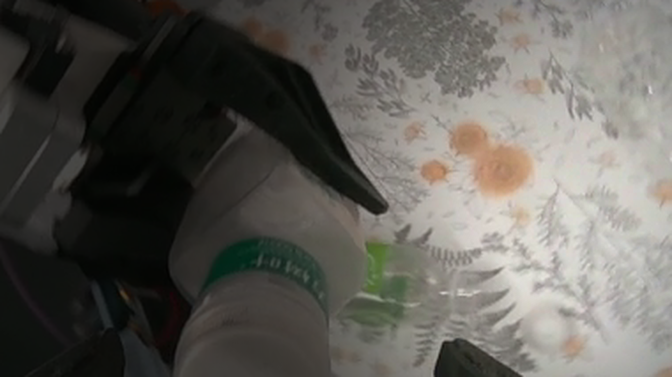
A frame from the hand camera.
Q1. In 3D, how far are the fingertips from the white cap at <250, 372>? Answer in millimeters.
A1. 23 mm

